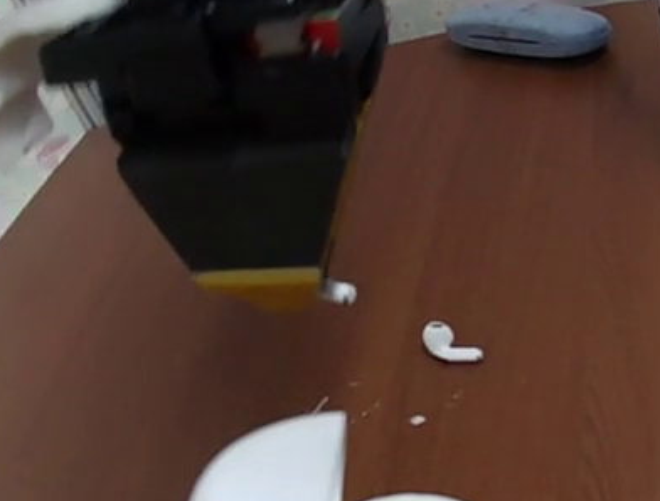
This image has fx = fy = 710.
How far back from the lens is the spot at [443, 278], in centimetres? about 39.5 centimetres
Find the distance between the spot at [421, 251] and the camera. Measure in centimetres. about 42.1 centimetres
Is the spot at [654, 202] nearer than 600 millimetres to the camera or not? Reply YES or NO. YES
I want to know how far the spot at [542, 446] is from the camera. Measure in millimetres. about 287 millimetres
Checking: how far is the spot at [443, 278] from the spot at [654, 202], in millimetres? about 128 millimetres
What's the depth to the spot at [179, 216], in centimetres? about 17.6 centimetres
